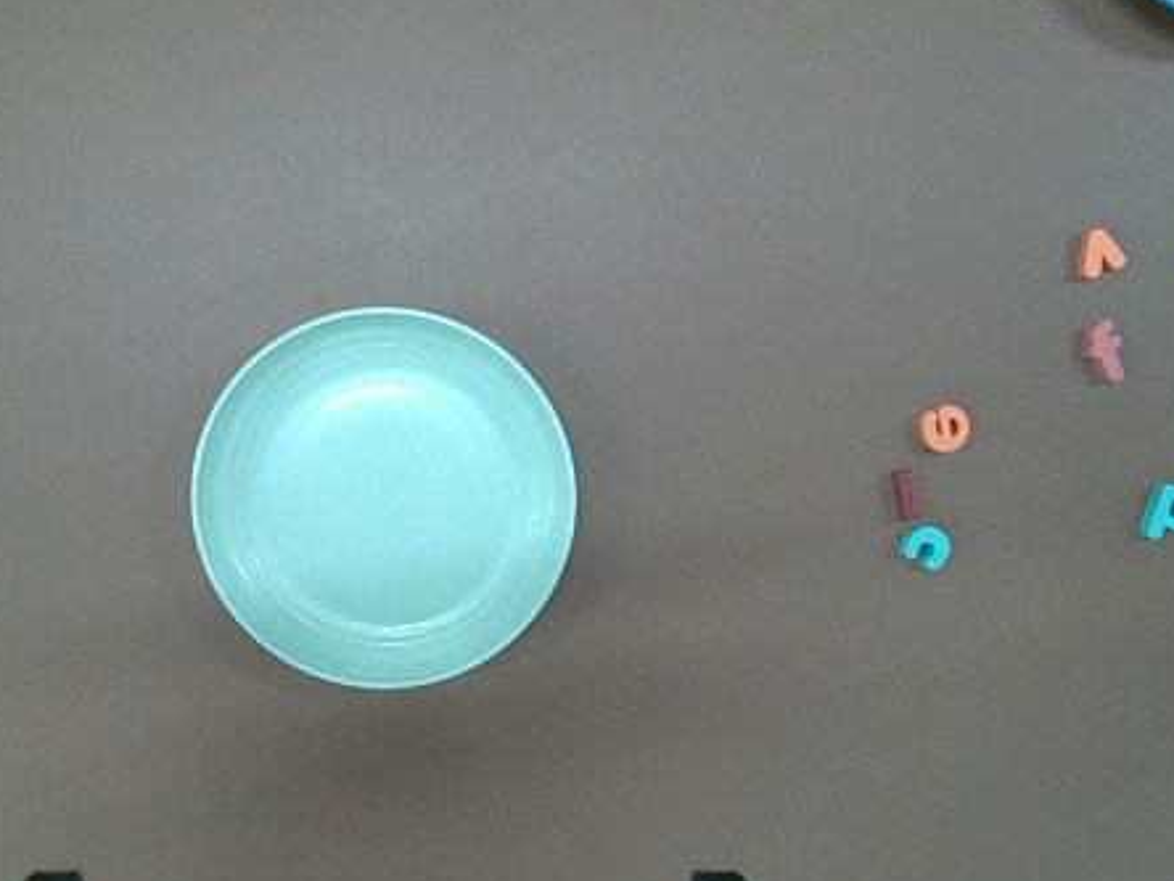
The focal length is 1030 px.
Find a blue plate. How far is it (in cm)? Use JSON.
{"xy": [384, 474], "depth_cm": 54.8}
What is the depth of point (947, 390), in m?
0.555
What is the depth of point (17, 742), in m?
0.566
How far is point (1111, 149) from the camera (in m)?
0.540
